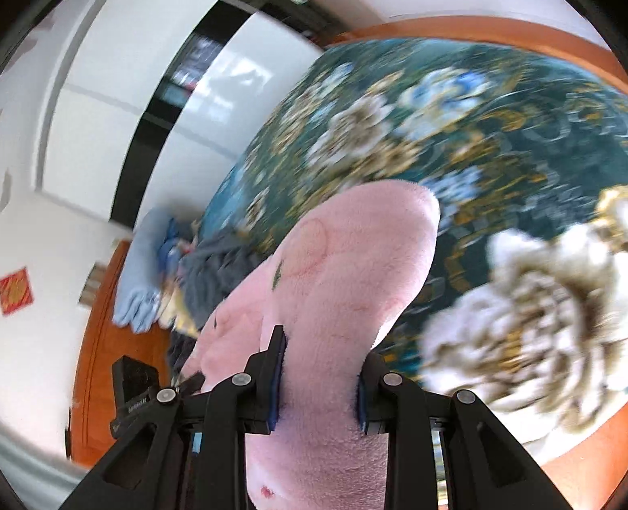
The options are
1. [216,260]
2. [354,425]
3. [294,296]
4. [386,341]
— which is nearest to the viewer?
[354,425]

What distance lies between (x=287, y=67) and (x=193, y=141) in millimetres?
850

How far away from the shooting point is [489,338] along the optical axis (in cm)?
18.2

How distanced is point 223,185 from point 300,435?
1.70 meters

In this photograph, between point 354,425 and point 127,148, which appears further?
point 127,148

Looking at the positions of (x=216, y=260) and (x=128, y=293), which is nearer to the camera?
(x=216, y=260)

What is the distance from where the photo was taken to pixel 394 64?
0.47 metres

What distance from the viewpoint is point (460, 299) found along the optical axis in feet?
0.71

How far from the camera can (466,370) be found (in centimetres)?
18.5

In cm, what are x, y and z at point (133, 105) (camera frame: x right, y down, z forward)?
(-127.1, -109.5, 117.3)

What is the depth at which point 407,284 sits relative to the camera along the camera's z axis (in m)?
0.11

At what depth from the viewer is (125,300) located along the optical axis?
104.3cm

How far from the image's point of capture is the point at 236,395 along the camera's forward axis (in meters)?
0.07

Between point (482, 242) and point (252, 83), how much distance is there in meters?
1.73

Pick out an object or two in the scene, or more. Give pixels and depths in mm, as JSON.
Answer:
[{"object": "bedspread", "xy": [496, 153], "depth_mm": 223}]

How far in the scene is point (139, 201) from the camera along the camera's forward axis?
5.544 ft

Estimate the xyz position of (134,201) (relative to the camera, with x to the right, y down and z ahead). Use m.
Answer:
(-1.513, -0.480, 1.664)

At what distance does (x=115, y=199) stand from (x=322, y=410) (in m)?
2.33
